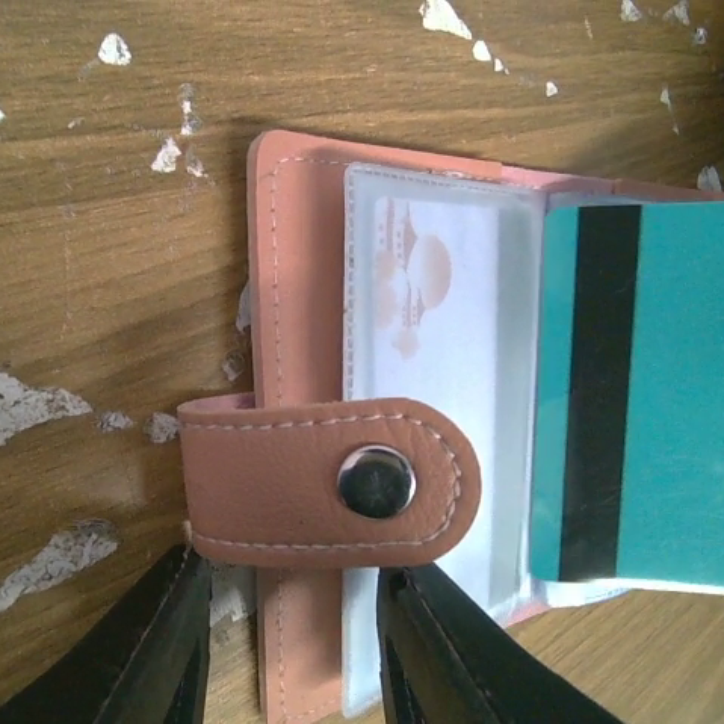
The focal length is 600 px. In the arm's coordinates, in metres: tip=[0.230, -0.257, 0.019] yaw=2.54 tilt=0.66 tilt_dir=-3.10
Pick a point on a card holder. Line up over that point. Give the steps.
Card holder: pixel (298, 301)
Spot straight below the gripper: (268, 563)
Offset right in the image ~ 0.004 m
Offset up in the image ~ 0.045 m
Image right, in the arm's axes = (cos(yaw), sin(yaw)) = (cos(2.54), sin(2.54)) = (-0.824, 0.566)
Image up, in the arm's axes = (-sin(yaw), cos(yaw)) = (-0.566, -0.824)
Move = offset right * image right + offset up * image up = 0.004 * (-0.824, 0.566) + 0.045 * (-0.566, -0.824) = (-0.029, -0.035) m
Target = tip + move = (0.230, -0.257) + (-0.029, -0.035) = (0.201, -0.292) m
Length of the move = sqrt((-0.029)**2 + (-0.035)**2) = 0.045 m
Already lined up (within 0.02 m)? 0.045 >= 0.02, so no
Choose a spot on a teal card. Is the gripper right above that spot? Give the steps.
Teal card: pixel (700, 408)
Spot straight below the gripper: (268, 563)
Offset right in the image ~ 0.088 m
Offset up in the image ~ 0.023 m
Image right, in the arm's axes = (cos(yaw), sin(yaw)) = (cos(2.54), sin(2.54)) = (-0.824, 0.566)
Image up, in the arm's axes = (-sin(yaw), cos(yaw)) = (-0.566, -0.824)
Move = offset right * image right + offset up * image up = 0.088 * (-0.824, 0.566) + 0.023 * (-0.566, -0.824) = (-0.086, 0.031) m
Target = tip + move = (0.230, -0.257) + (-0.086, 0.031) = (0.144, -0.226) m
Length of the move = sqrt((-0.086)**2 + 0.031**2) = 0.091 m
Lined up (within 0.02 m)? 0.091 >= 0.02, so no
